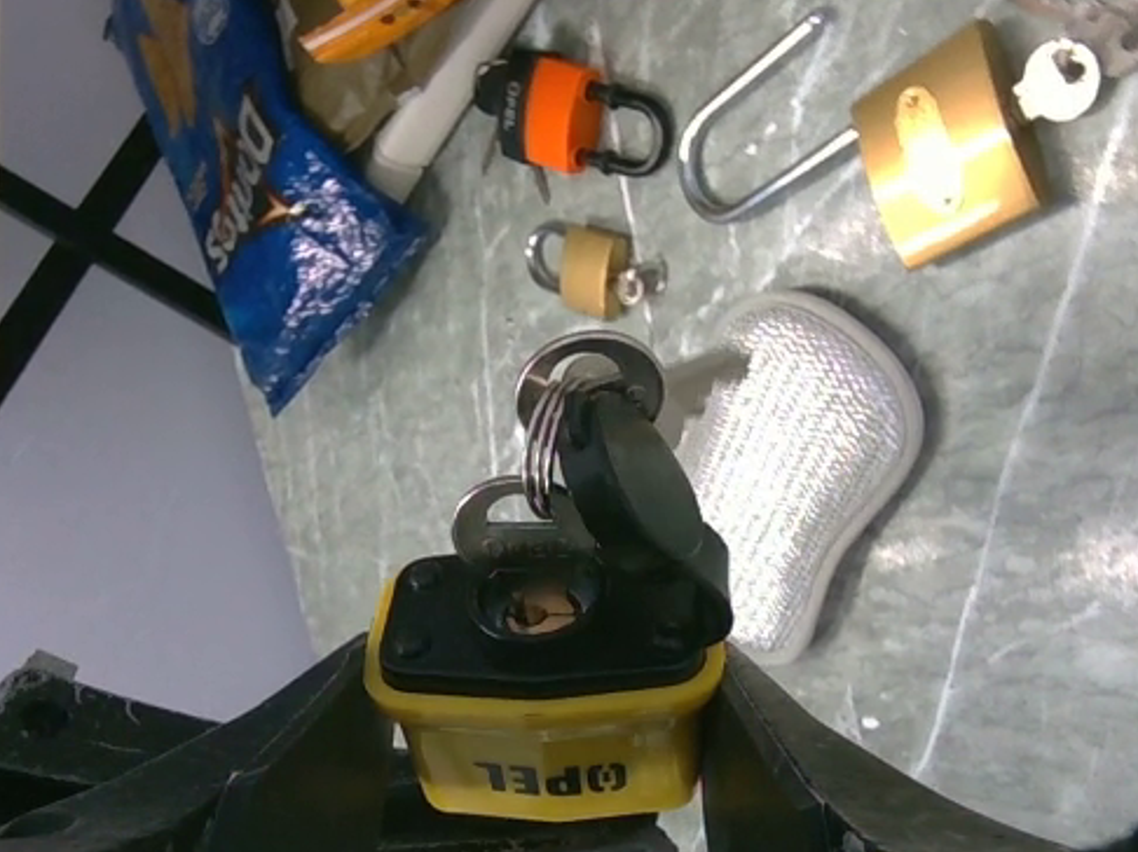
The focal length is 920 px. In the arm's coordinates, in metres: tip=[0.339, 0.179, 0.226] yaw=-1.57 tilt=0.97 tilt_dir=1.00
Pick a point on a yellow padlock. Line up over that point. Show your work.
Yellow padlock: at (544, 740)
Going straight down, the gripper lands at: (1117, 420)
Gap right in the picture ≈ 0.021 m, after correcting for the viewing angle (in raw pixels, the point is left of the landing spot)
Gap up in the picture ≈ 0.002 m
Picture right, in the arm's axes = (cos(yaw), sin(yaw)) = (cos(-1.57), sin(-1.57)) = (0.001, -1.000)
Picture up, in the arm's axes = (-sin(yaw), cos(yaw)) = (1.000, 0.001)
Move = gap right · picture right + gap up · picture up = 0.021 · (0.001, -1.000) + 0.002 · (1.000, 0.001) = (0.002, -0.021) m
Target = tip + move = (0.339, 0.179) + (0.002, -0.021) = (0.341, 0.158) m
Length of the move = √(0.002² + (-0.021)²) = 0.021 m
Lined up already (within 0.02 m)? 0.021 ≥ 0.02, so no
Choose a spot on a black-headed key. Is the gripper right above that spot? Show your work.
Black-headed key: at (633, 483)
Going straight down, the gripper lands at: (1117, 420)
Gap right in the picture ≈ 0.020 m, after correcting for the viewing angle (in raw pixels, the point is left of the landing spot)
Gap up in the picture ≈ 0.034 m, after correcting for the viewing angle (in raw pixels, the point is below the landing spot)
Picture right, in the arm's axes = (cos(yaw), sin(yaw)) = (cos(-1.57), sin(-1.57)) = (0.001, -1.000)
Picture up, in the arm's axes = (-sin(yaw), cos(yaw)) = (1.000, 0.001)
Move = gap right · picture right + gap up · picture up = 0.020 · (0.001, -1.000) + 0.034 · (1.000, 0.001) = (0.034, -0.020) m
Target = tip + move = (0.339, 0.179) + (0.034, -0.020) = (0.373, 0.159) m
Length of the move = √(0.034² + (-0.020)²) = 0.039 m
Lined up (within 0.02 m)? 0.039 ≥ 0.02, so no
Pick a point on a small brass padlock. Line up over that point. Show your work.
Small brass padlock: at (593, 270)
Going straight down, the gripper lands at: (1117, 420)
Gap right in the picture ≈ -0.216 m
Gap up in the picture ≈ 0.023 m
Picture right, in the arm's axes = (cos(yaw), sin(yaw)) = (cos(-1.57), sin(-1.57)) = (0.001, -1.000)
Picture up, in the arm's axes = (-sin(yaw), cos(yaw)) = (1.000, 0.001)
Move = gap right · picture right + gap up · picture up = -0.216 · (0.001, -1.000) + 0.023 · (1.000, 0.001) = (0.023, 0.216) m
Target = tip + move = (0.339, 0.179) + (0.023, 0.216) = (0.362, 0.395) m
Length of the move = √(0.023² + 0.216²) = 0.217 m
Lined up already (within 0.02 m)? 0.217 ≥ 0.02, so no
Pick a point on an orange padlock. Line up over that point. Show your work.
Orange padlock: at (558, 115)
Going straight down, the gripper lands at: (1117, 420)
Gap right in the picture ≈ -0.228 m
Gap up in the picture ≈ 0.085 m
Picture right, in the arm's axes = (cos(yaw), sin(yaw)) = (cos(-1.57), sin(-1.57)) = (0.001, -1.000)
Picture up, in the arm's axes = (-sin(yaw), cos(yaw)) = (1.000, 0.001)
Move = gap right · picture right + gap up · picture up = -0.228 · (0.001, -1.000) + 0.085 · (1.000, 0.001) = (0.085, 0.228) m
Target = tip + move = (0.339, 0.179) + (0.085, 0.228) = (0.424, 0.407) m
Length of the move = √(0.085² + 0.228²) = 0.243 m
Lined up already (within 0.02 m)? 0.243 ≥ 0.02, so no
